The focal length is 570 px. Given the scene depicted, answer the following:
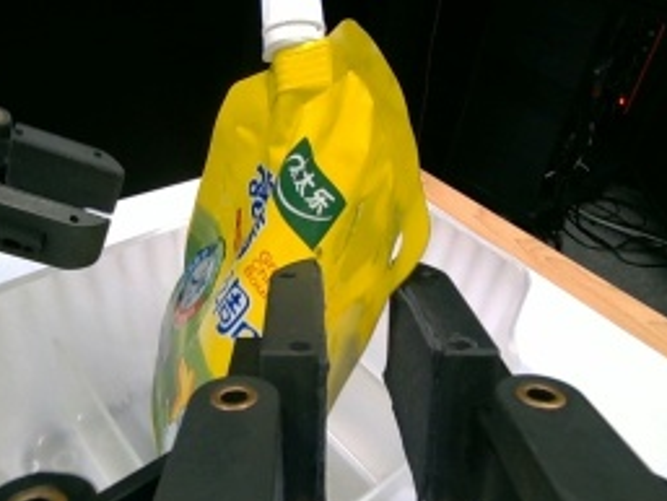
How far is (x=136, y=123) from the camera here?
103.7cm

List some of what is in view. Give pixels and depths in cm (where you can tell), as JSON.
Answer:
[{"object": "tub", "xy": [22, 346], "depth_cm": 24.3}, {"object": "pouch", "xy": [304, 216]}]

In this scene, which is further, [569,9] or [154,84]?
[569,9]

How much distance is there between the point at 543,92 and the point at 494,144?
0.191 meters

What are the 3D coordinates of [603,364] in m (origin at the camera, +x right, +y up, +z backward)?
(0.171, -0.073, -0.363)

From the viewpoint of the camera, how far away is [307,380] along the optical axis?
75mm

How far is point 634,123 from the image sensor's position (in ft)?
6.226

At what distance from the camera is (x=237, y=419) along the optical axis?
0.063m

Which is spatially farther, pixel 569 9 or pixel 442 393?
pixel 569 9

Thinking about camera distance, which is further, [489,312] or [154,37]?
[154,37]

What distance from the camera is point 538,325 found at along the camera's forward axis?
0.385m

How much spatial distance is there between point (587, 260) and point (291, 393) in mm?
1755

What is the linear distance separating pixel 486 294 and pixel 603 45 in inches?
58.98

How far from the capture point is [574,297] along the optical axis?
0.436 meters

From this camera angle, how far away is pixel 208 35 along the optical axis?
1043 millimetres

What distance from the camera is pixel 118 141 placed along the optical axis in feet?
3.377

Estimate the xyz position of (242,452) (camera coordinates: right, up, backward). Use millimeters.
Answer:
(-9, -21, -58)

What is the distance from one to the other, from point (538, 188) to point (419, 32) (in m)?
0.573
